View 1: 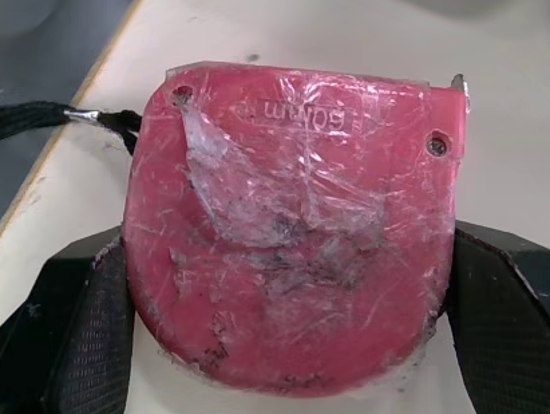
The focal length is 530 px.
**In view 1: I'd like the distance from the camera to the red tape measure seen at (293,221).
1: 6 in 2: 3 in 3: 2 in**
2

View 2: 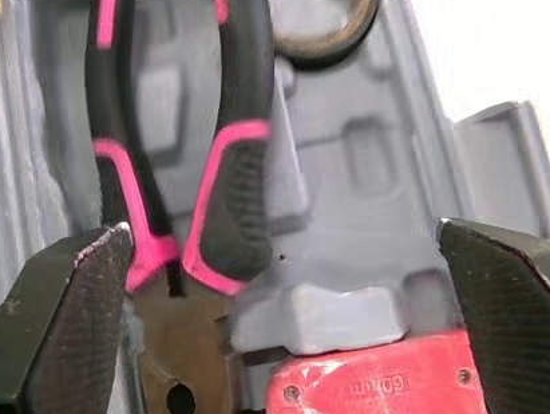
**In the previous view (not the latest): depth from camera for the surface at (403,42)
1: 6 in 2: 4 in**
2

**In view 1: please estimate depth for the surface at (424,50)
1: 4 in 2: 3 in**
1

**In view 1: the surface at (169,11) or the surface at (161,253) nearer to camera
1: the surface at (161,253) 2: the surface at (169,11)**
1

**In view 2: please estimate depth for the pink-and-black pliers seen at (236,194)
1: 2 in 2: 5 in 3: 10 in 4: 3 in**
2

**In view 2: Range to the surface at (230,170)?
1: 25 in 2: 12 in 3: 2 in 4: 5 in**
4

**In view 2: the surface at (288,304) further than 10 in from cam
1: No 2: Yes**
1

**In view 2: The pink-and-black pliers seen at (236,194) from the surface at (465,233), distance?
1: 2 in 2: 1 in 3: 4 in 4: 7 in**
1

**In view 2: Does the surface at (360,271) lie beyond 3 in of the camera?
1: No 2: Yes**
2

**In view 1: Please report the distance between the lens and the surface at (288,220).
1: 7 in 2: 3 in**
2

